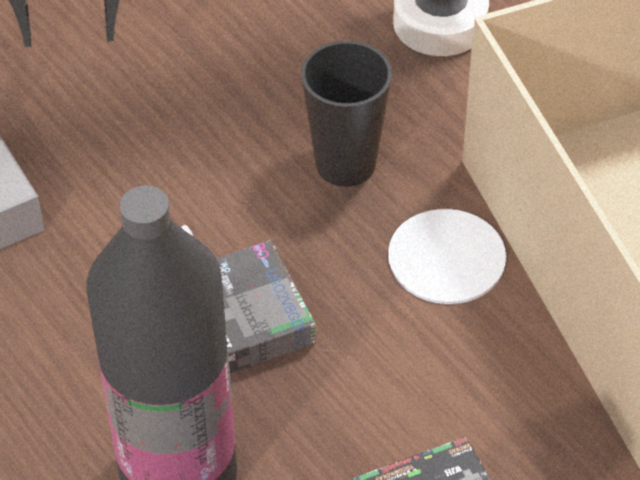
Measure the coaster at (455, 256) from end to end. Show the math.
True size ≈ 9.4 cm
Edge pixels: (389, 256), (505, 256)
Apparent size = 505 - 389 = 116 px
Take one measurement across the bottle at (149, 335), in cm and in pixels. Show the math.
True size ≈ 8.5 cm
Edge pixels: (95, 340), (225, 329)
Apparent size = √((225 - 95)² + (340 - 329)²) = 130 px
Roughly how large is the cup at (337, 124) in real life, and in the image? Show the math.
True size ≈ 12.4 cm
Edge pixels: (328, 182), (351, 41)
Apparent size = √((351 - 328)² + (182 - 41)²) = 143 px
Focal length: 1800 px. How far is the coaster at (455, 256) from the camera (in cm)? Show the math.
Distance = focal length · true size / apparent size = 1800 · 9.4 / 116 = 145.9 cm
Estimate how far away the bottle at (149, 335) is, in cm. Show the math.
Distance = focal length · true size / apparent size = 1800 · 8.5 / 130 = 117.7 cm
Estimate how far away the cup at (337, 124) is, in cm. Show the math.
Distance = focal length · true size / apparent size = 1800 · 12.4 / 143 = 156.1 cm
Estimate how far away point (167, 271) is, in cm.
112.6
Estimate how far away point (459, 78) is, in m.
1.601
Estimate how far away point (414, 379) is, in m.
1.400
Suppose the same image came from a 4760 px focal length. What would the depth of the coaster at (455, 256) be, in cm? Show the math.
Distance = focal length · true size / apparent size = 4760 · 9.4 / 116 = 385.7 cm
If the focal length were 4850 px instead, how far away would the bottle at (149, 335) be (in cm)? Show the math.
Distance = focal length · true size / apparent size = 4850 · 8.5 / 130 = 317.1 cm
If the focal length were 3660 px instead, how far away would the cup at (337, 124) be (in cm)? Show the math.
Distance = focal length · true size / apparent size = 3660 · 12.4 / 143 = 317.4 cm
